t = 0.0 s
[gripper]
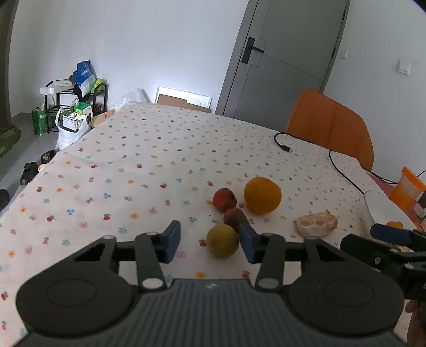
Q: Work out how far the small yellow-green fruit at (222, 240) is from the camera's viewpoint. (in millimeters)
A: 149 mm.
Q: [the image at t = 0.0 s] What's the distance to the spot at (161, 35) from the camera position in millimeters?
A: 1233 mm.
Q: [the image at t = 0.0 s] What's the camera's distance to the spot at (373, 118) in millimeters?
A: 907 mm.
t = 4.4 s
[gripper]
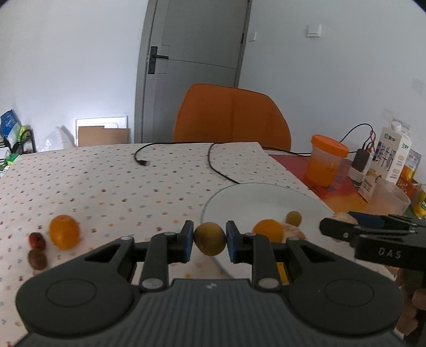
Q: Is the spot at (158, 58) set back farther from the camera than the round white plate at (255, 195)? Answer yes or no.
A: Yes.
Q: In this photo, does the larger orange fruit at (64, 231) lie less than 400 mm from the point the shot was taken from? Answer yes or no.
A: Yes.
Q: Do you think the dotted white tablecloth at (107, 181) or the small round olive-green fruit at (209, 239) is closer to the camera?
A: The small round olive-green fruit.
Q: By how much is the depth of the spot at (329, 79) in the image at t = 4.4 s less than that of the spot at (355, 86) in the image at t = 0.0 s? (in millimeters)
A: 293 mm.
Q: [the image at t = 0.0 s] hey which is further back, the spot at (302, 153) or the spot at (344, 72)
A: The spot at (344, 72).
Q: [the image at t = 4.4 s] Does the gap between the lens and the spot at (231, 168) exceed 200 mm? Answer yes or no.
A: Yes.
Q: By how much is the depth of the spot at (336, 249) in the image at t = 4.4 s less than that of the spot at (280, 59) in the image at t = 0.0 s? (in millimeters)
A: 1128 mm.
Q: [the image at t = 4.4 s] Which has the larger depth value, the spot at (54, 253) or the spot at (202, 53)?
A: The spot at (202, 53).
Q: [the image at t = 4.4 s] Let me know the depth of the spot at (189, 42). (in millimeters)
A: 1312 mm.
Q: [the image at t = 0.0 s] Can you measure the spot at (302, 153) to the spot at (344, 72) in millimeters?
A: 1406 mm.
